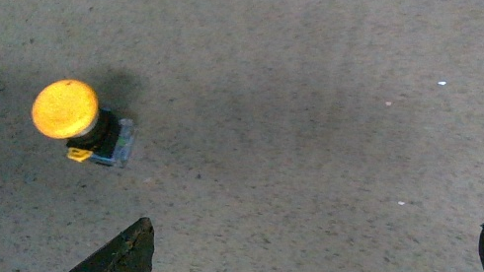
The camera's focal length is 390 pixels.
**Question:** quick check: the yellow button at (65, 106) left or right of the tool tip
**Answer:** The yellow button at (65, 106)? left.

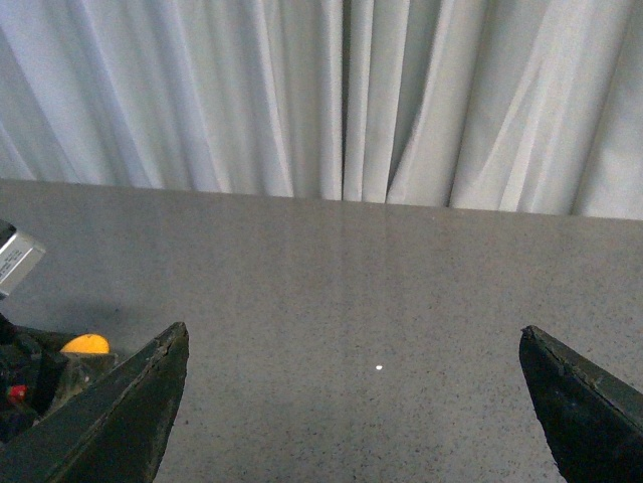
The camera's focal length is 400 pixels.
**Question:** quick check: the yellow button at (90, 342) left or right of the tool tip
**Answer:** The yellow button at (90, 342)? left.

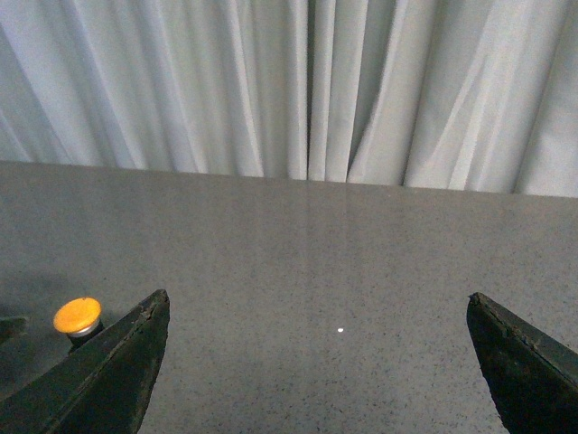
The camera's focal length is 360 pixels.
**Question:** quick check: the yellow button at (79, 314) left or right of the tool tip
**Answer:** The yellow button at (79, 314)? left.

